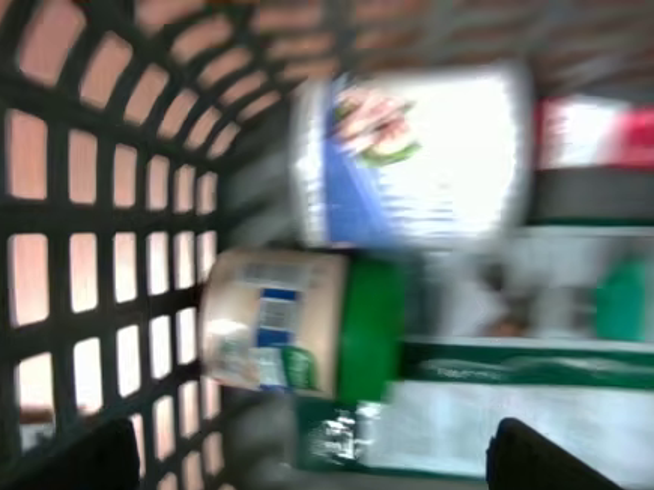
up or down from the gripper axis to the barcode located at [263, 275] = down
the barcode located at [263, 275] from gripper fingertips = 120 mm
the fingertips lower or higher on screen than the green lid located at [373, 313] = lower
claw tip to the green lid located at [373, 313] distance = 108 mm
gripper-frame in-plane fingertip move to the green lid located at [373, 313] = 26 mm to the right, then 31 mm down
